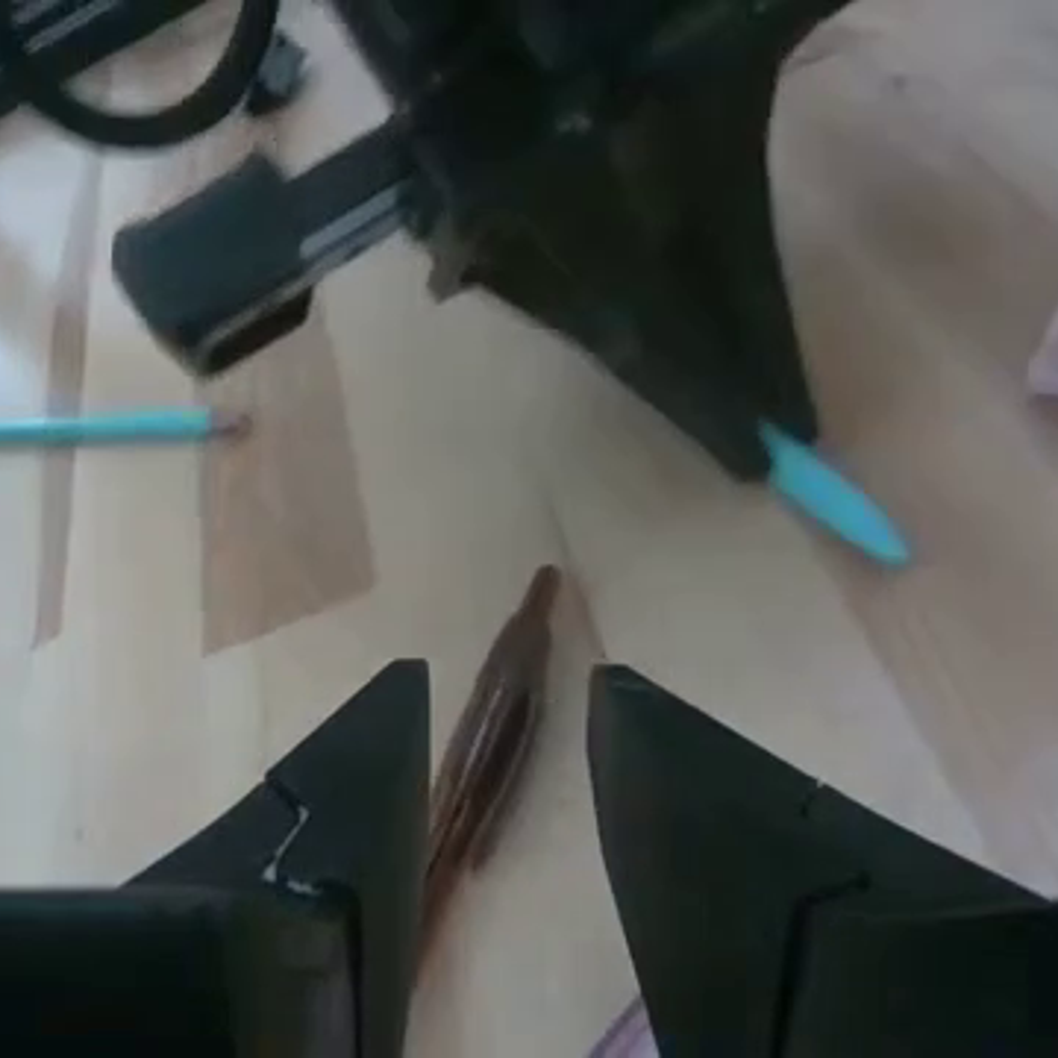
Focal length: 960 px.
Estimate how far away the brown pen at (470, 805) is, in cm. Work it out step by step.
Physical size ≈ 8.0 cm
Edge pixels: (420, 956), (551, 565)
Size in the image = √((551 - 420)² + (956 - 565)²) = 412 px
Distance from the camera = focal length · physical size / size in the image = 960 · 8.0 / 412 = 18.6 cm
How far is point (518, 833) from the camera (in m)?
0.173
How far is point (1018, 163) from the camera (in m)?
0.216
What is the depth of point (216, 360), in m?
0.199
